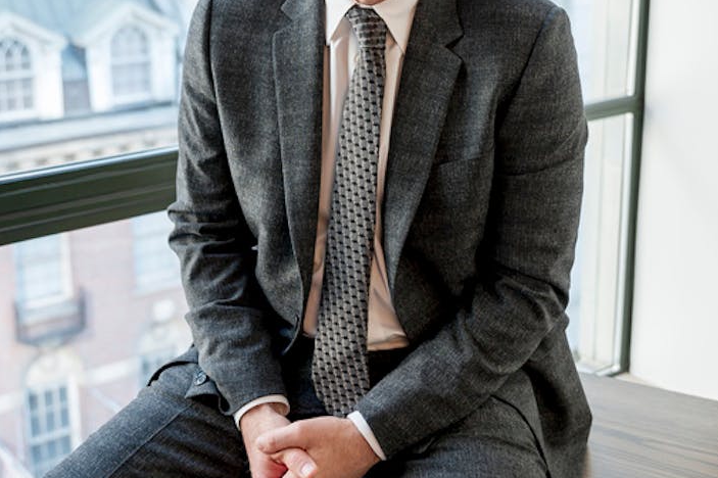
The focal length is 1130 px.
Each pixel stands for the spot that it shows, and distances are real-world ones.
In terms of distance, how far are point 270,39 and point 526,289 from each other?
51cm

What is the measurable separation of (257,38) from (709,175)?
6.13 ft

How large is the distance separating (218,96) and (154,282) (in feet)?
2.79

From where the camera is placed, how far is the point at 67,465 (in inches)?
61.2

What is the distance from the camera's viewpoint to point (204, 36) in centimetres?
164

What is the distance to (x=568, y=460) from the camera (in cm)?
169

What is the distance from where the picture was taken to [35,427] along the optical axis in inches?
90.8

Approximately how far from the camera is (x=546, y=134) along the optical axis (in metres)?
1.53

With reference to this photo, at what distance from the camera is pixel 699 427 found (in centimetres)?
186

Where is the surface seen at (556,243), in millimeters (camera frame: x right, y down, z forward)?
(273, 6, 1571)

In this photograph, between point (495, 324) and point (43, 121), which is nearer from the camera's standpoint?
point (495, 324)

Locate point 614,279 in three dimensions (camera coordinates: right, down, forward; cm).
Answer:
(76, 12, 340)

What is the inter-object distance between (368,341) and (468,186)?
0.90ft

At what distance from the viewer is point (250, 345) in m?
1.62

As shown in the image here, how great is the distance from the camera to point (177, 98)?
2333 mm

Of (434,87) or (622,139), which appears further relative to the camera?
(622,139)

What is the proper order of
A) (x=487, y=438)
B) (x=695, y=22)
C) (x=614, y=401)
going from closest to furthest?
(x=487, y=438) < (x=614, y=401) < (x=695, y=22)

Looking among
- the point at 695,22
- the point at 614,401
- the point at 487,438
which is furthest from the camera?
the point at 695,22

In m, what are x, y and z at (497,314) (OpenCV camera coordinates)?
(0.19, 0.10, 1.55)

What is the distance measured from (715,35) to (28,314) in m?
1.91

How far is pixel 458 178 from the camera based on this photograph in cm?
154

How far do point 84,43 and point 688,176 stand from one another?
1785 mm

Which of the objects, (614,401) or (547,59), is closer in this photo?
(547,59)
